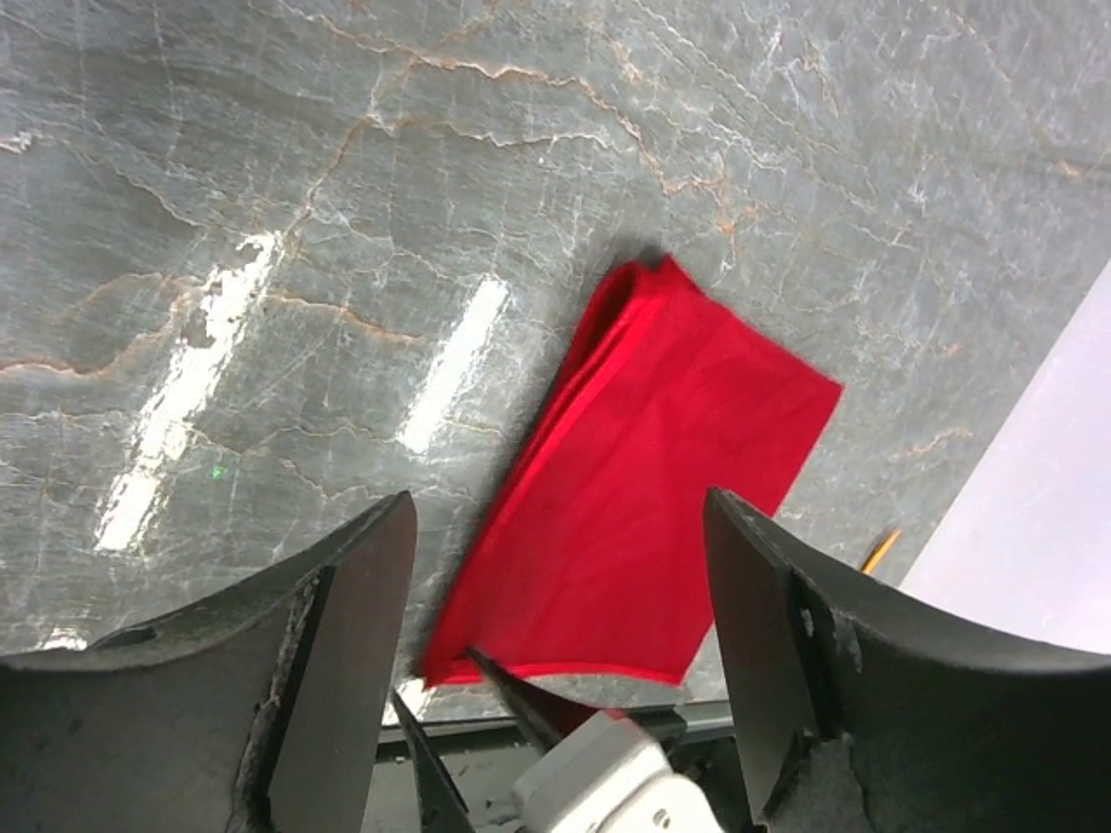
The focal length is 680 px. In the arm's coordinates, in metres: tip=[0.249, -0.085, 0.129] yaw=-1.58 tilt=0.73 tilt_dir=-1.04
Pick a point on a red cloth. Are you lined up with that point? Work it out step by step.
Red cloth: pixel (677, 403)
Where the gripper would land if lowered vertically: (342, 332)
Offset right in the image ≈ 0.165 m
Offset up in the image ≈ -0.081 m
Image right, in the arm's axes = (cos(yaw), sin(yaw)) = (cos(-1.58), sin(-1.58)) = (-0.009, -1.000)
Image up, in the arm's axes = (-sin(yaw), cos(yaw)) = (1.000, -0.009)
Move = offset right · image right + offset up · image up = 0.165 · (-0.009, -1.000) + (-0.081) · (1.000, -0.009) = (-0.082, -0.164) m
Goal = tip + move = (0.249, -0.085) + (-0.082, -0.164) = (0.167, -0.249) m
Distance to move = √((-0.082)² + (-0.164)²) = 0.183 m
Lined up (within 0.02 m)? 0.183 ≥ 0.02, so no
